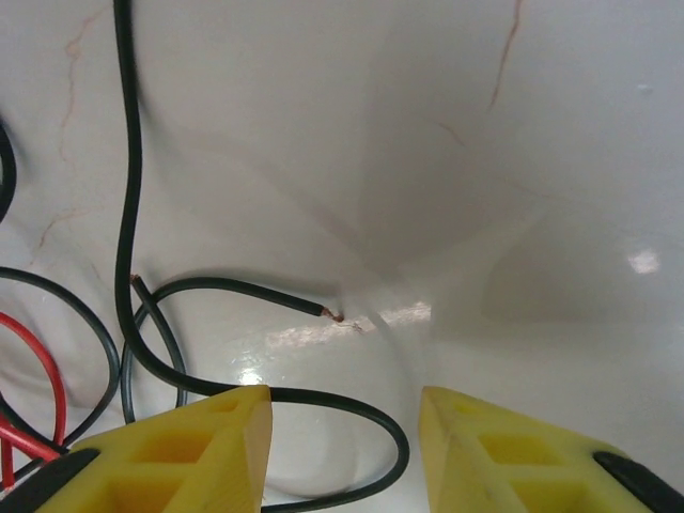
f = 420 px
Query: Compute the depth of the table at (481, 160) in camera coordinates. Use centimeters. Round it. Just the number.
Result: 9
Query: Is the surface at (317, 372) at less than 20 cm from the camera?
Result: Yes.
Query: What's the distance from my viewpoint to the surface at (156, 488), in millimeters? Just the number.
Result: 61
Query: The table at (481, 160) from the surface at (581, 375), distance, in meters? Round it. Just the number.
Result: 0.06
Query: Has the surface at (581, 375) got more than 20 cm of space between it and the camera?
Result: No.
